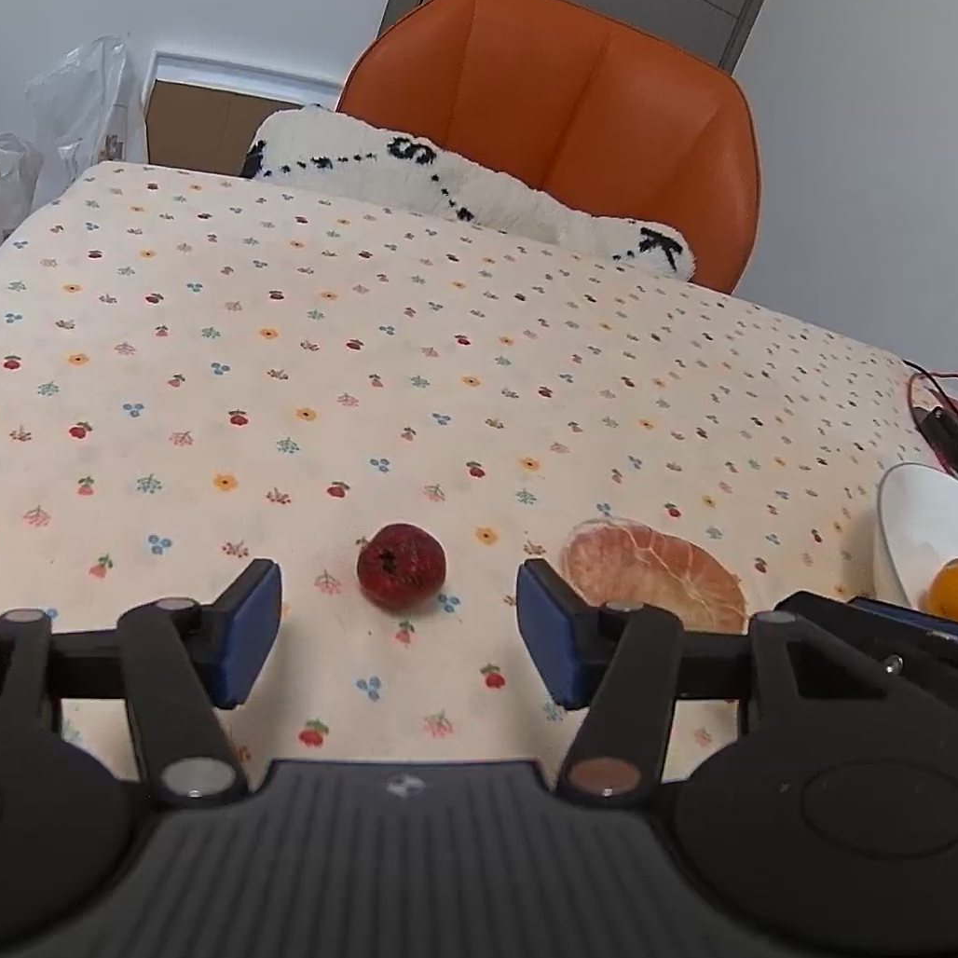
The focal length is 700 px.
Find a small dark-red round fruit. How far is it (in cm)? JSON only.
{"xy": [403, 567], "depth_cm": 19.0}
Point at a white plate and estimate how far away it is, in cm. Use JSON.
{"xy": [931, 516], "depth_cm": 29.1}
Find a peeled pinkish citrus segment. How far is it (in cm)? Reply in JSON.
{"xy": [609, 558], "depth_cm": 21.9}
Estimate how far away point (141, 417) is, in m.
0.228
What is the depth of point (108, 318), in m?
0.264
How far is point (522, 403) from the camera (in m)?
0.300
